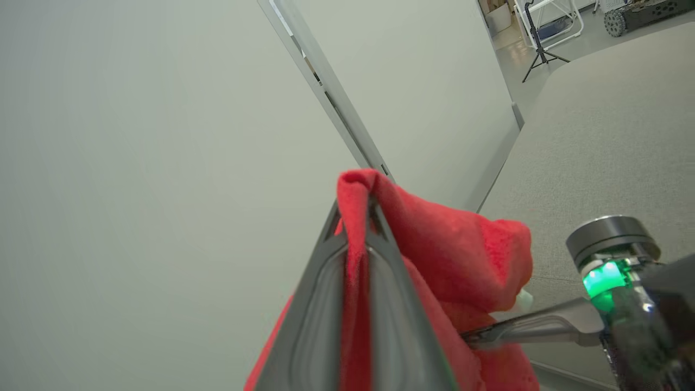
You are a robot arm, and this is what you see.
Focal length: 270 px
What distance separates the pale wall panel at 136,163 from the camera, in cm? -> 41.3 centimeters
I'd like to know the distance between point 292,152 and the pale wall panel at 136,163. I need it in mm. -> 286 millimeters
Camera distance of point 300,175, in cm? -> 60.0 centimeters
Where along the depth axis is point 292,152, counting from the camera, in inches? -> 23.2 inches
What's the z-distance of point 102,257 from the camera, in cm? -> 38.8 centimeters
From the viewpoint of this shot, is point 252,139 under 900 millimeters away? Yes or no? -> yes
